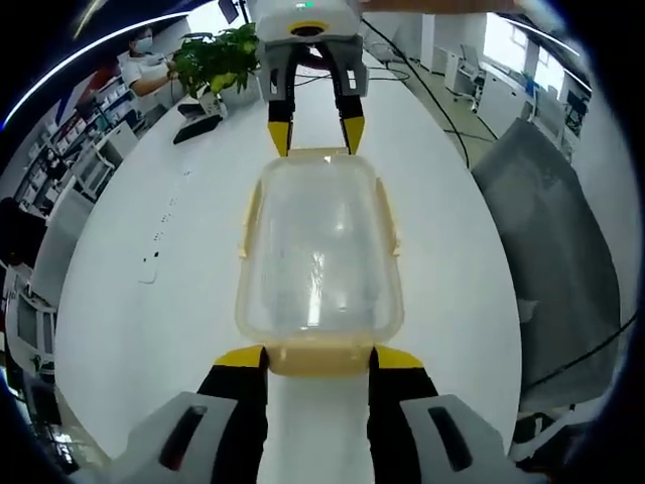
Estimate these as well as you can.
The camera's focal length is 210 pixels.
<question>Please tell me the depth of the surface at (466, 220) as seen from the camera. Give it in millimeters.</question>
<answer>268 millimeters</answer>
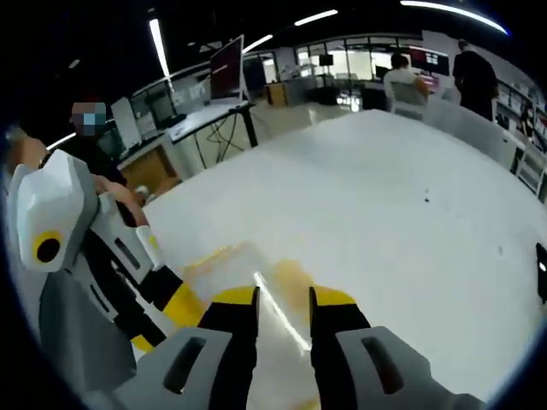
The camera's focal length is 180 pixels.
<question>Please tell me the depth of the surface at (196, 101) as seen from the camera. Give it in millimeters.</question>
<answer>4461 millimeters</answer>
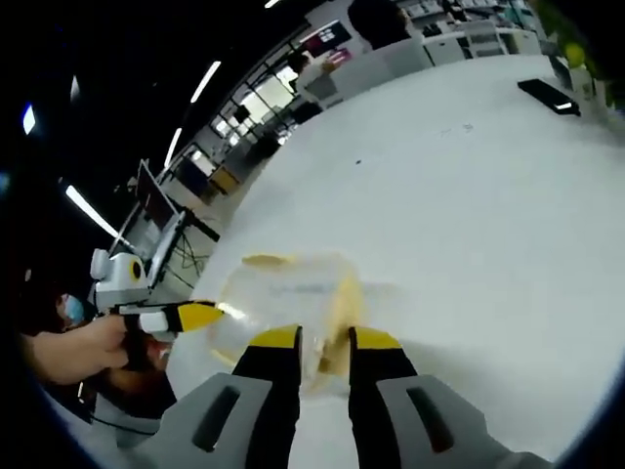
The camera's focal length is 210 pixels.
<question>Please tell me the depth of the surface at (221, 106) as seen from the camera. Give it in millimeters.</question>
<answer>4387 millimeters</answer>
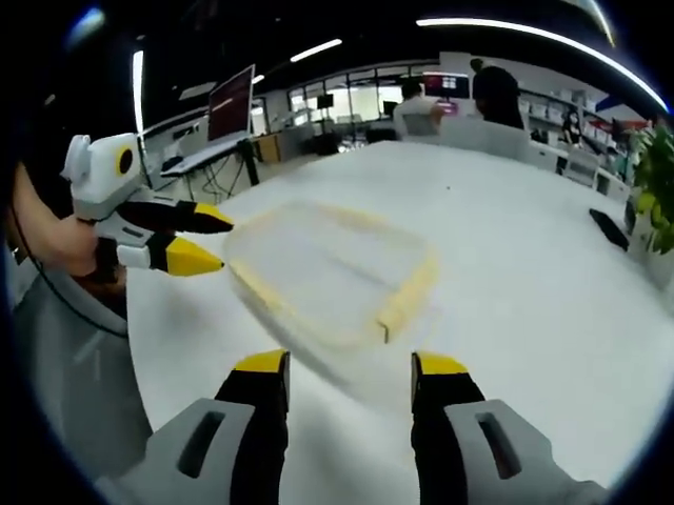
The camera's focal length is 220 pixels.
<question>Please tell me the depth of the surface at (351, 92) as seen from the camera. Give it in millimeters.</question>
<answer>4512 millimeters</answer>
